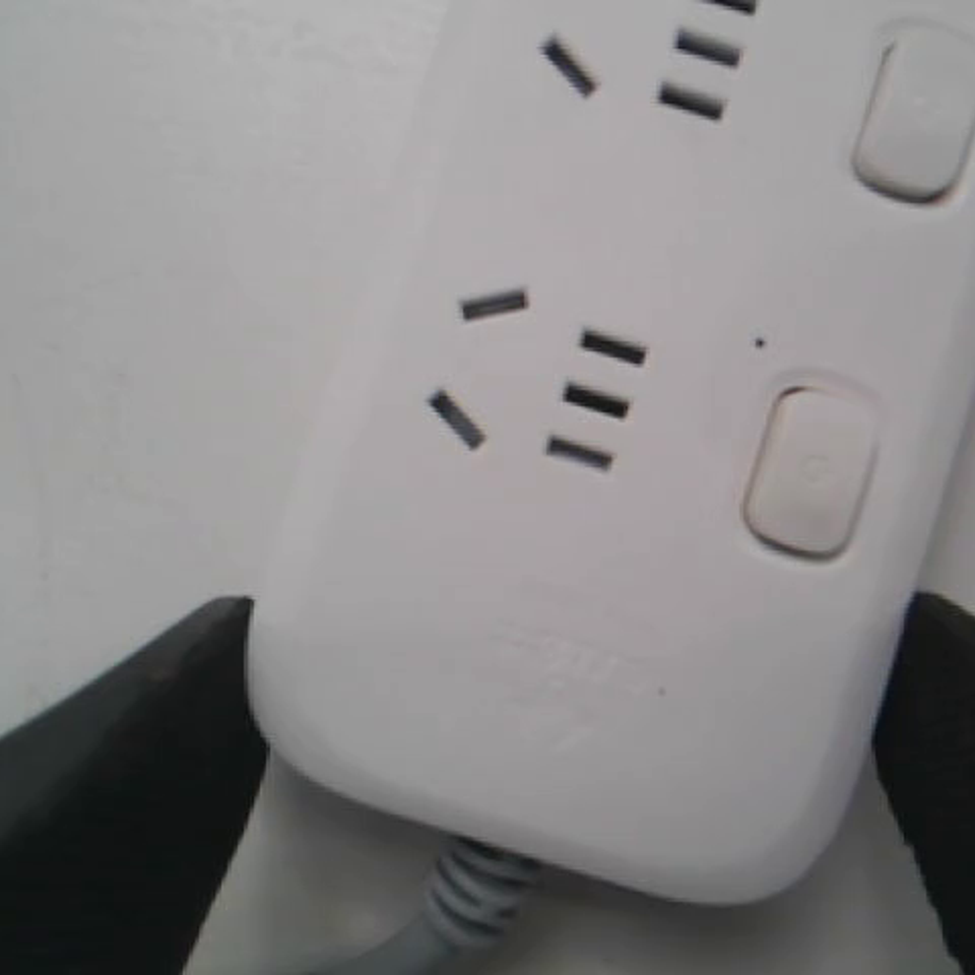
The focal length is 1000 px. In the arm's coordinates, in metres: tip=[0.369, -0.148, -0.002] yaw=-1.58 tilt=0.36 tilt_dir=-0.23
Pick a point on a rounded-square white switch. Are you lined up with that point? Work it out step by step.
Rounded-square white switch: pixel (819, 445)
Going straight down, the gripper lands at: (579, 709)
Error right in the image ≈ 0.026 m
Error up in the image ≈ 0.031 m
Image right, in the arm's axes = (cos(yaw), sin(yaw)) = (cos(-1.58), sin(-1.58)) = (-0.009, -1.000)
Image up, in the arm's axes = (-sin(yaw), cos(yaw)) = (1.000, -0.009)
Move = error right × image right + error up × image up = 0.026 × (-0.009, -1.000) + 0.031 × (1.000, -0.009) = (0.031, -0.026) m
Target = tip + move = (0.369, -0.148) + (0.031, -0.026) = (0.400, -0.174) m
Distance to move = √(0.031² + (-0.026)²) = 0.040 m
Lined up (within 0.02 m)? 0.040 ≥ 0.02, so no
